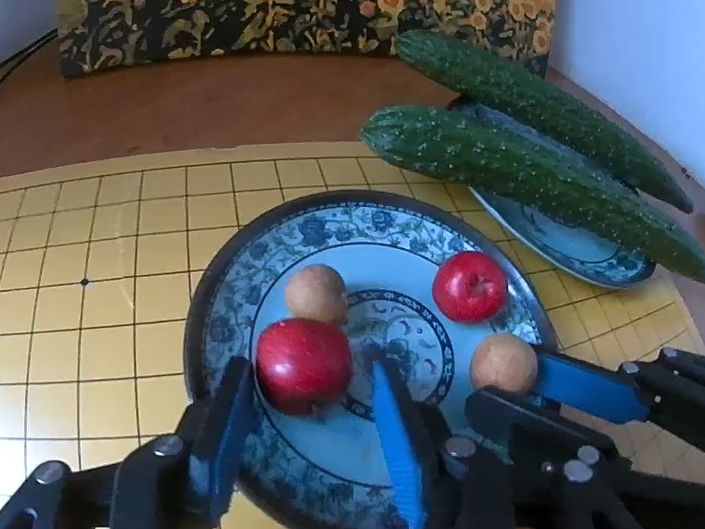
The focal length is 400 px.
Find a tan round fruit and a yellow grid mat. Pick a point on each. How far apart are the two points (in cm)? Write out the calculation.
Tan round fruit: at (315, 292), depth ≈ 13.7 cm
Yellow grid mat: at (65, 278), depth ≈ 15.2 cm
Difference across the image ≈ 10.9 cm
Depth difference = 15.2 - 13.7 = 1.5 cm
Straight-line distance = sqrt(difference across the image^2 + depth difference^2) = sqrt(10.9^2 + 1.5^2) = 11.0 cm
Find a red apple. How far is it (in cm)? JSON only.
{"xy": [469, 286], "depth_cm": 14.3}
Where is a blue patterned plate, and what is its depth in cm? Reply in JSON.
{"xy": [327, 226], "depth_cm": 17.7}
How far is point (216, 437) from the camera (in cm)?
8.1
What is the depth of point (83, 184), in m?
0.184
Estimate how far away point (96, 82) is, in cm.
25.0
